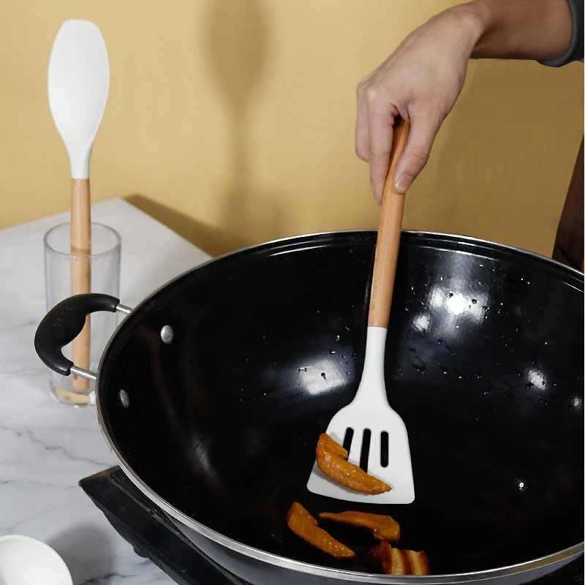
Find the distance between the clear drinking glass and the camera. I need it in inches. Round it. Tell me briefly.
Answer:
The camera sees the clear drinking glass at a depth of 38 in.
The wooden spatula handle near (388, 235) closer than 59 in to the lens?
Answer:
yes
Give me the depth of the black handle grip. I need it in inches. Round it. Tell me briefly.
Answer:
The estimated depth of the black handle grip from the camera is 32 in.
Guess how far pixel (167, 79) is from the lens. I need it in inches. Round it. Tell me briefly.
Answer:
In camera coordinates, pixel (167, 79) has a depth of 48 in.
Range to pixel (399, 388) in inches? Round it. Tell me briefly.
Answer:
From the viewpoint of this photo, pixel (399, 388) is 39 in away.
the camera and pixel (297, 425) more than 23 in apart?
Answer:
yes
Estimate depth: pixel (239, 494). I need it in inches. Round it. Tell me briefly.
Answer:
The estimated depth of pixel (239, 494) from the camera is 35 in.
